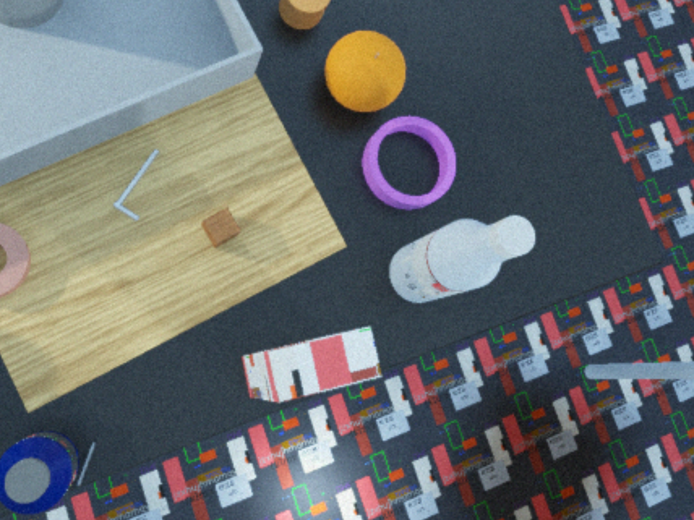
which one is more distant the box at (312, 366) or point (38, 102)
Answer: Point (38, 102)
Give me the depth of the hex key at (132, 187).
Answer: 76.2 cm
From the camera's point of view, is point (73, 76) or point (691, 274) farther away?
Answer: Point (691, 274)
